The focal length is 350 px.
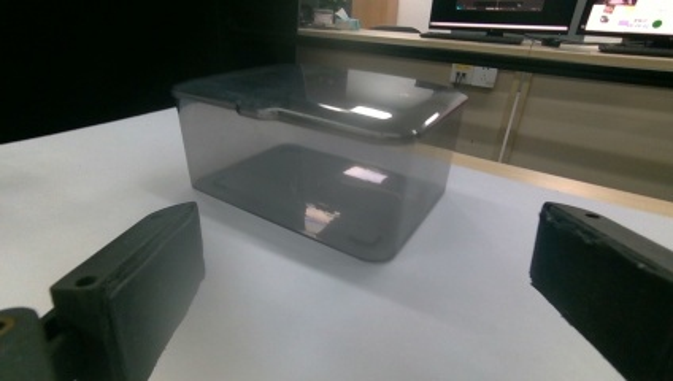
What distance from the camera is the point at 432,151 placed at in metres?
0.261

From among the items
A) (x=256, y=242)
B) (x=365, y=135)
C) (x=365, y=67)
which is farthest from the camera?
(x=365, y=67)

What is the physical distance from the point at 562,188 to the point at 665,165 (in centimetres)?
117.2

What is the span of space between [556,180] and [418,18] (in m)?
3.866

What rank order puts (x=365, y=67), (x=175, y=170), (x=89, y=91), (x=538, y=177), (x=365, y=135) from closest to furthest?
(x=365, y=135)
(x=175, y=170)
(x=538, y=177)
(x=89, y=91)
(x=365, y=67)

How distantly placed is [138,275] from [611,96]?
5.078 feet

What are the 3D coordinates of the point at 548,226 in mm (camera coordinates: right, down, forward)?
(52, 9, 85)

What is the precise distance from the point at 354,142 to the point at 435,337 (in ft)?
0.416

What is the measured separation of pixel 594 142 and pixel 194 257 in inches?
61.62

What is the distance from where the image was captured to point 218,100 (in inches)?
10.81

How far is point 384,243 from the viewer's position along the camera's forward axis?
0.816 ft

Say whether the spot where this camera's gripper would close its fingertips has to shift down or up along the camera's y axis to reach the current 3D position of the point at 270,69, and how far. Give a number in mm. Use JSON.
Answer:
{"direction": "up", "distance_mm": 139}

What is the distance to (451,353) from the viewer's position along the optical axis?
190mm

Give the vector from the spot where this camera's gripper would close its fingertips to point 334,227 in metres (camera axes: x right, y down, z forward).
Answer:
(-0.010, 0.022, 0.148)

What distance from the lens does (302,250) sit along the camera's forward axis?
0.267 m

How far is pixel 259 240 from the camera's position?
276 millimetres

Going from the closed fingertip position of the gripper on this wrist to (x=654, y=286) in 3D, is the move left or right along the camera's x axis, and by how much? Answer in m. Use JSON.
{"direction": "right", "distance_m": 0.047}

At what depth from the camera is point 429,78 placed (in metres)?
1.456

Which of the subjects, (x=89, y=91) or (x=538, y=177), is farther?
(x=89, y=91)

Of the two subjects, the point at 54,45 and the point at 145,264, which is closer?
the point at 145,264

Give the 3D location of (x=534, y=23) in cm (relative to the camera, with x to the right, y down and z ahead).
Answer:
(85.9, -72.4, 148.3)

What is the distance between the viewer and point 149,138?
470 mm

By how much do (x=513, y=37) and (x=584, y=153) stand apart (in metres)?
0.611

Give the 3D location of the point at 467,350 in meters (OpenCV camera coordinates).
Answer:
(0.074, 0.090, 0.193)

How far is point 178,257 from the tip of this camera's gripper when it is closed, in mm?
57

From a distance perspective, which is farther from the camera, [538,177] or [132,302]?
[538,177]

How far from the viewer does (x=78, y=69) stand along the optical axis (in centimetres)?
111.7
